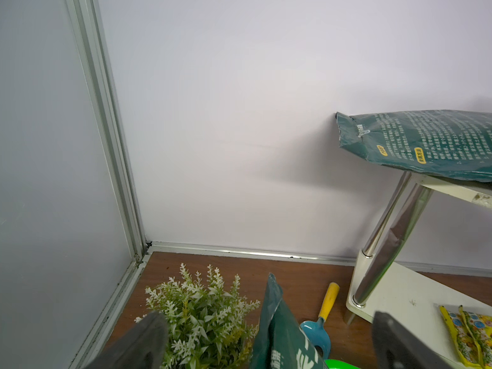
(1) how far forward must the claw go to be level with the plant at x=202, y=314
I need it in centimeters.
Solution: I'd say 10.6 cm.
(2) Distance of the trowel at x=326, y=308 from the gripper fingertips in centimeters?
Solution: About 43.3 cm from the trowel at x=326, y=308.
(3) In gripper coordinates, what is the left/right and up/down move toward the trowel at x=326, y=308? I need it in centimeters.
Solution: The alignment correction needed for the trowel at x=326, y=308 in the end effector's frame is 13.3 cm to the right and 33.4 cm down.
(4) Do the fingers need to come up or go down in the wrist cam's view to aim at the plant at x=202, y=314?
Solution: It has to go down to point at the plant at x=202, y=314.
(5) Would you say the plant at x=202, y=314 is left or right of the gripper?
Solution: Left, that's it.
